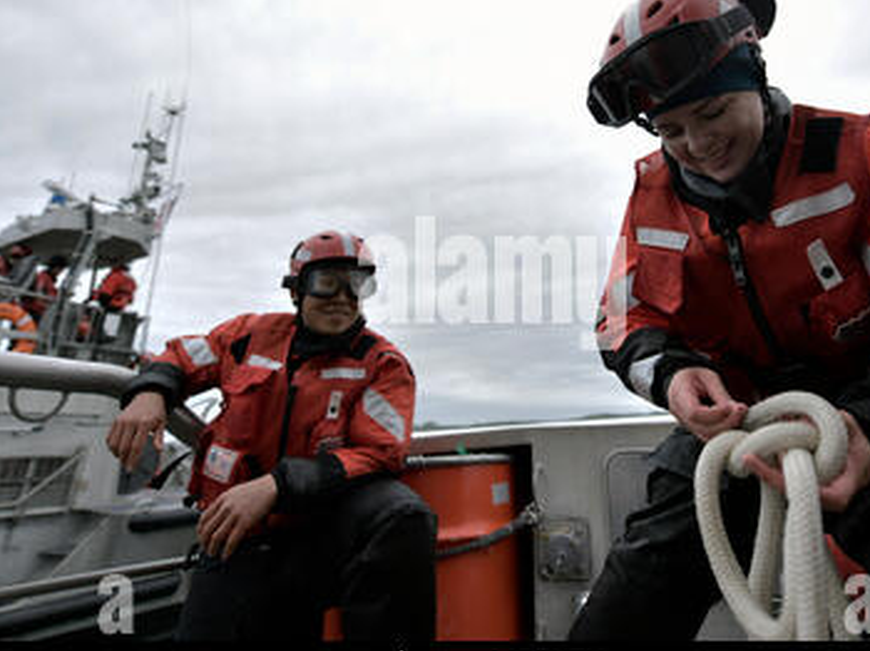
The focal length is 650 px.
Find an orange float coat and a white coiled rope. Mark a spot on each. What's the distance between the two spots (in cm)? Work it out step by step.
Orange float coat: pixel (821, 282), depth ≈ 93.8 cm
White coiled rope: pixel (779, 520), depth ≈ 79.8 cm
Gap across the image ≈ 32.2 cm
Depth gap = 93.8 − 79.8 = 14.0 cm
Straight-line distance = √(gap across the image² + depth gap²) = √(32.2² + 14.0²) = 35.1 cm
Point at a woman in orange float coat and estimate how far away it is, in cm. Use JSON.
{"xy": [297, 465], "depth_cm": 131.6}
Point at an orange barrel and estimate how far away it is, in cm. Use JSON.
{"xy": [476, 565], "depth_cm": 167.9}
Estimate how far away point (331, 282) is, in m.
1.64
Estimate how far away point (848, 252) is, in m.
0.93
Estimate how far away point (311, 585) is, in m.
1.33
